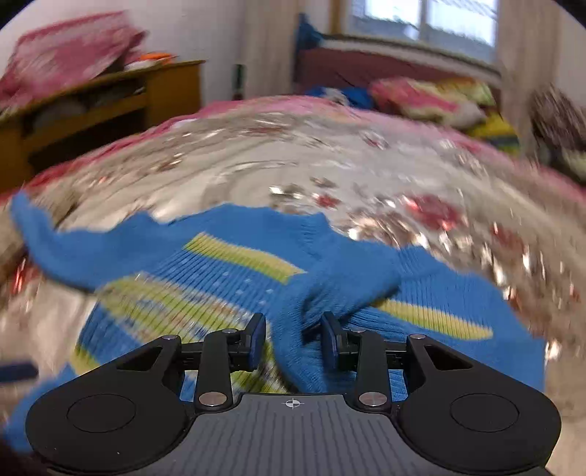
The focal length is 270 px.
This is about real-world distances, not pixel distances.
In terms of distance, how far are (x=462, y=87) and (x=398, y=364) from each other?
1.939m

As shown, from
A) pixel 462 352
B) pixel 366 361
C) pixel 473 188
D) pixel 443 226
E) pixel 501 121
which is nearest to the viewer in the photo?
pixel 366 361

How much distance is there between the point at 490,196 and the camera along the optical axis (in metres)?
0.415

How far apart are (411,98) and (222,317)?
162.1cm

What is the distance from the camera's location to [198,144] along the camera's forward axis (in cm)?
53.9

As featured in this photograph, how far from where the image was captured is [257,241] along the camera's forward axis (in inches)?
9.83

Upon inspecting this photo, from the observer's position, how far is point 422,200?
1.232 ft

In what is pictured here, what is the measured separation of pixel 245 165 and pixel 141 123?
41.70 inches

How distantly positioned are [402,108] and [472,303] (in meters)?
1.498

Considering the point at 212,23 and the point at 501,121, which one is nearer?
the point at 501,121

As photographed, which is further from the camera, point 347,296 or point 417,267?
point 417,267

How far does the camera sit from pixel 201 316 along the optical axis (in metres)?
0.184

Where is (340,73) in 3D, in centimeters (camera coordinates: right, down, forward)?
(35.7, -135.5, 173.9)

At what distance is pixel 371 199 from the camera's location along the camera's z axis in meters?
0.365

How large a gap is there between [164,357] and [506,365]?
223 mm

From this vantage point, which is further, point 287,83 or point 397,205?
point 287,83

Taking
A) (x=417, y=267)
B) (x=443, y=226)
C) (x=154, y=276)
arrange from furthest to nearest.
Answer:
(x=443, y=226), (x=417, y=267), (x=154, y=276)

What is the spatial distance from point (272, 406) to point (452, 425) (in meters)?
0.041

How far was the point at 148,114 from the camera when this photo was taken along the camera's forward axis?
1.054 m

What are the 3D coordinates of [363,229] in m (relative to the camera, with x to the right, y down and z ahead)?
(0.081, -0.026, 0.308)

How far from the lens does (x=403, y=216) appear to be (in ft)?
1.099

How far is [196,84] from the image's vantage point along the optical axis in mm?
1198

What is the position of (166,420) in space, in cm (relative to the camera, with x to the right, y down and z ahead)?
(-2.7, 3.6, 4.6)
